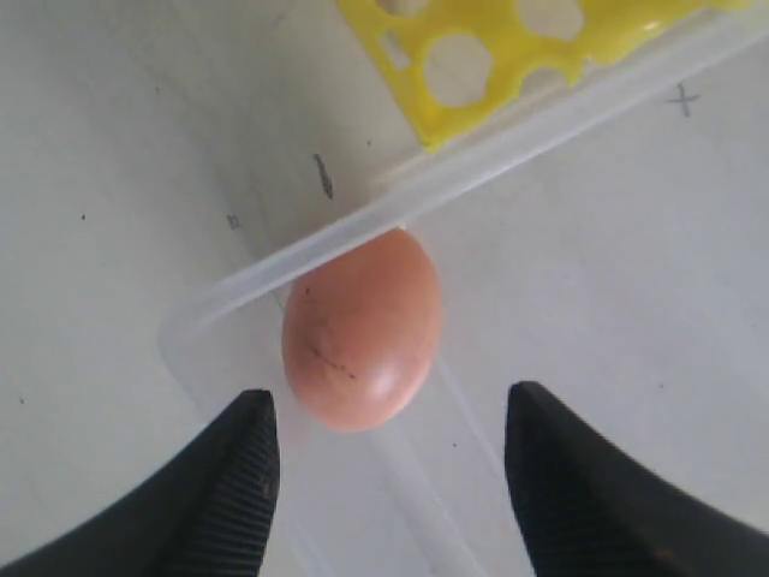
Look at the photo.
> which way from the jaws is the box at column 323, row 247 in the image, right or left?
A) right
B) left
B)
> Determine whether the box at column 323, row 247 is down or up from the tray at column 422, row 108 in the image.
A) up
B) down
B)
> i'm wondering: would 20 mm forward leave the fingertips short of the tray at column 422, row 108?
A) Yes
B) No
A)
